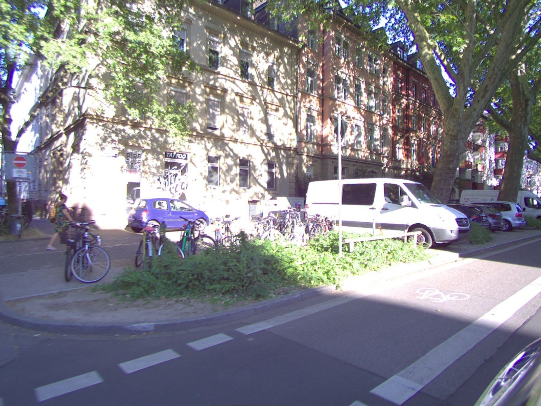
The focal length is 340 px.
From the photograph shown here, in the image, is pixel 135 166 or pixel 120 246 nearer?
pixel 120 246

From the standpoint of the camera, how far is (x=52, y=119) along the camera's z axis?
2097 cm

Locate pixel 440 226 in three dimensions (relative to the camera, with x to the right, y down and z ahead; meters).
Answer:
(5.08, 0.67, 10.50)

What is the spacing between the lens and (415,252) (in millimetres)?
8899

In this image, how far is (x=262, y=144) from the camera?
22481 mm

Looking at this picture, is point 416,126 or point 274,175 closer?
point 274,175

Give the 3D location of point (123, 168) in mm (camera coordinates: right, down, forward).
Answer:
(-7229, -1609, 16067)

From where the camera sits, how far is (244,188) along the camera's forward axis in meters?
21.5

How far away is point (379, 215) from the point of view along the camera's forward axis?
1193 cm

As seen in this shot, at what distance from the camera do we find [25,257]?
26.3ft

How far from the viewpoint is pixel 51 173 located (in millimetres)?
20999

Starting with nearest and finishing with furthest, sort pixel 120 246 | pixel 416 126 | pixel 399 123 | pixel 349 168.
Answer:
pixel 120 246 < pixel 349 168 < pixel 399 123 < pixel 416 126

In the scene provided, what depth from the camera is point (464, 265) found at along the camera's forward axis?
28.2 ft

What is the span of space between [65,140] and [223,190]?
9.41 meters

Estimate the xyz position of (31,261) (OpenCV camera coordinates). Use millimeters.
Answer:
(-5657, 1343, 7597)

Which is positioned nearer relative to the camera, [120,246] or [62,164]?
[120,246]

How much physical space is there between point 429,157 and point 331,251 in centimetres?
3668

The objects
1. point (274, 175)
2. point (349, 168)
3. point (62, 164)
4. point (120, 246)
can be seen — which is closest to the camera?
point (120, 246)

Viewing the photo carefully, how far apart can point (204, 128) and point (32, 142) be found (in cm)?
1933

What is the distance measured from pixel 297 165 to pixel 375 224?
14836 millimetres

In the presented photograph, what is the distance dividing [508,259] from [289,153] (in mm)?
16404

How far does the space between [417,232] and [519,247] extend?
521 centimetres

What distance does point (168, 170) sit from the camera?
1802cm
